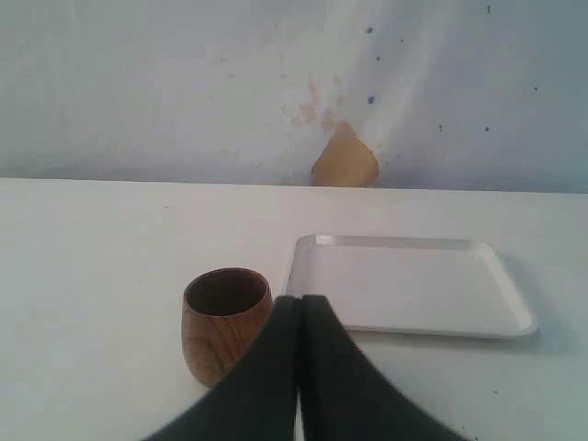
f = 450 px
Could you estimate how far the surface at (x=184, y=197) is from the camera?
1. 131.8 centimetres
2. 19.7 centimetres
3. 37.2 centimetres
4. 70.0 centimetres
4.
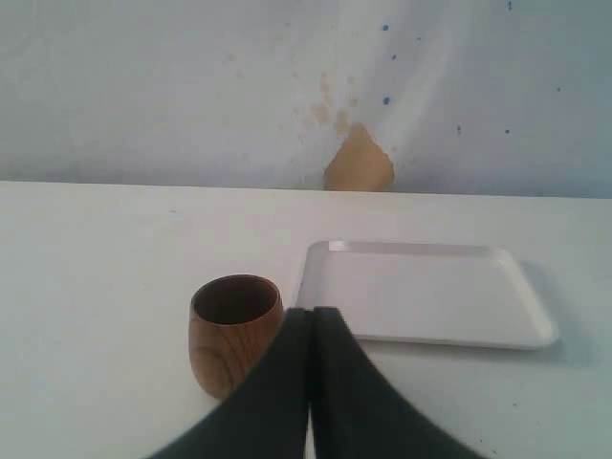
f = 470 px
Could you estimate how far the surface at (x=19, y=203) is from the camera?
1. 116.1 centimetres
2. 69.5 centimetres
2.
